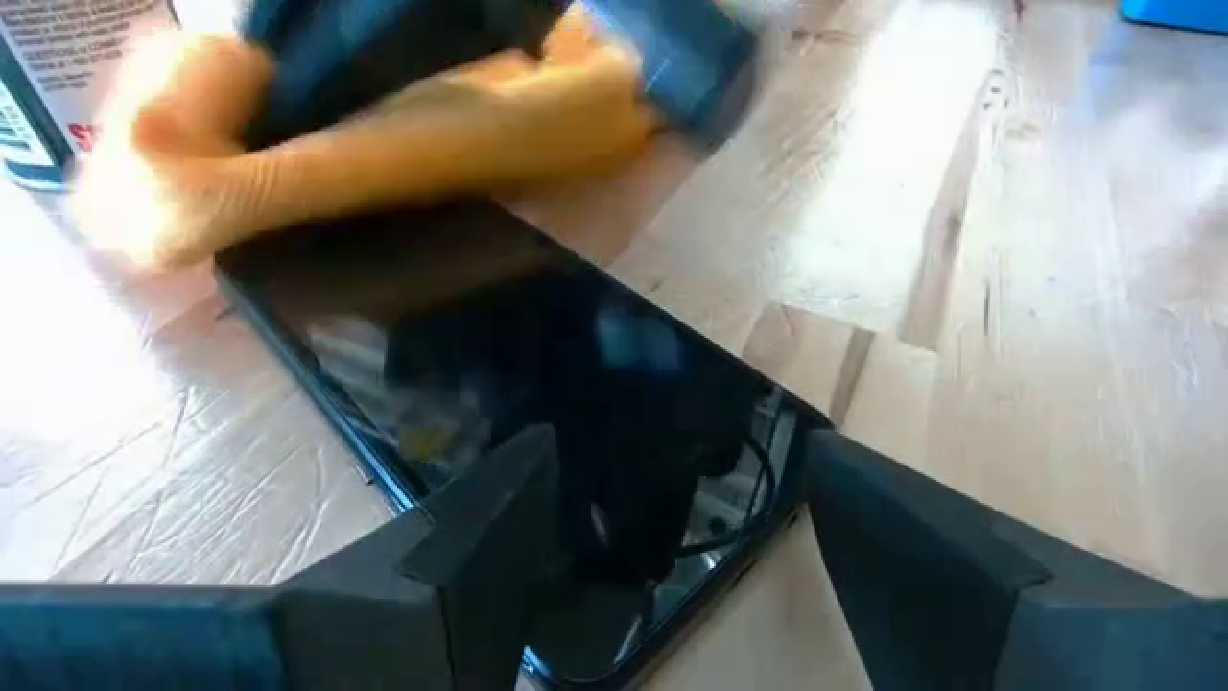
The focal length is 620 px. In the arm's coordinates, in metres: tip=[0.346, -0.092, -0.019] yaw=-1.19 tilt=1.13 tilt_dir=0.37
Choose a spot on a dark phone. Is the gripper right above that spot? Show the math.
Dark phone: pixel (453, 334)
Spot straight below the gripper: (671, 493)
Error right in the picture: about -0.048 m
Error up in the picture: about 0.040 m
Picture right, in the arm's axes = (cos(yaw), sin(yaw)) = (cos(-1.19), sin(-1.19)) = (0.372, -0.928)
Picture up, in the arm's axes = (-sin(yaw), cos(yaw)) = (0.928, 0.372)
Move = error right * picture right + error up * picture up = -0.048 * (0.372, -0.928) + 0.040 * (0.928, 0.372) = (0.019, 0.059) m
New position = tip + move = (0.346, -0.092) + (0.019, 0.059) = (0.365, -0.033) m
Length of the move = sqrt(0.019^2 + 0.059^2) = 0.062 m
Lined up (within 0.02 m)? 0.062 >= 0.02, so no
